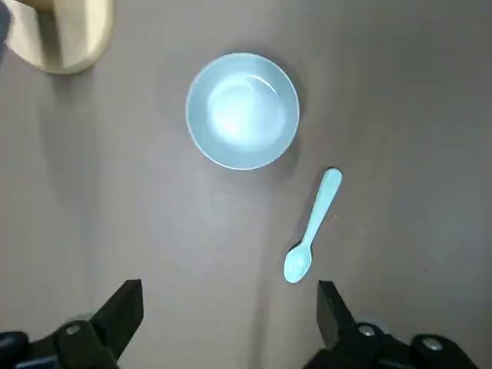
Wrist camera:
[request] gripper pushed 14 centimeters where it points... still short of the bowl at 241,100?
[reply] Yep.
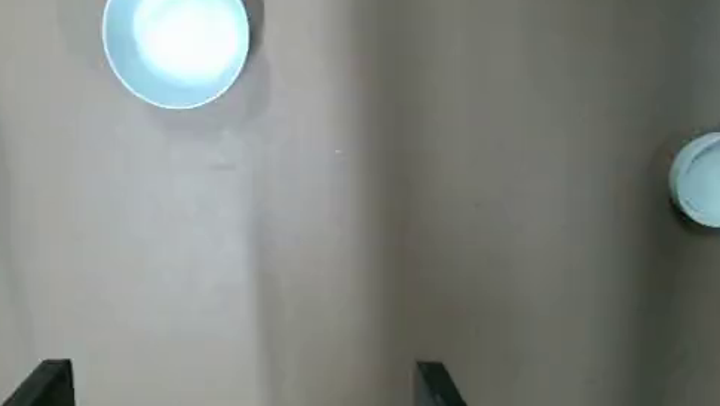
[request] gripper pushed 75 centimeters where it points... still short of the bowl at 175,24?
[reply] Nope.
